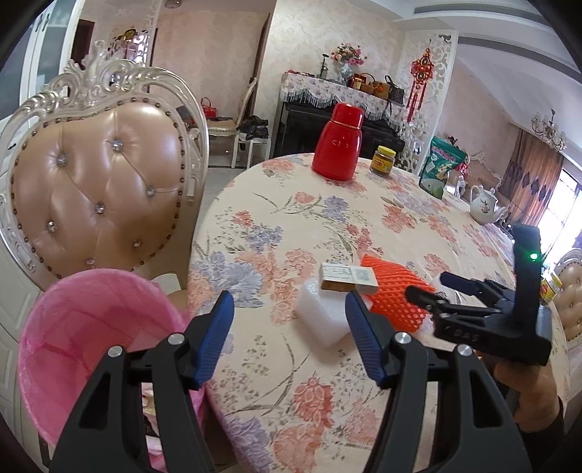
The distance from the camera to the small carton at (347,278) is 23.6cm.
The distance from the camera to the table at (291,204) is 48.4cm.
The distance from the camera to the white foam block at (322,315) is 22.2cm.
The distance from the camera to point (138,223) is 40.2cm.
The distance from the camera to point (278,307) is 27.0cm.
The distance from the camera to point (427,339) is 25.8cm.
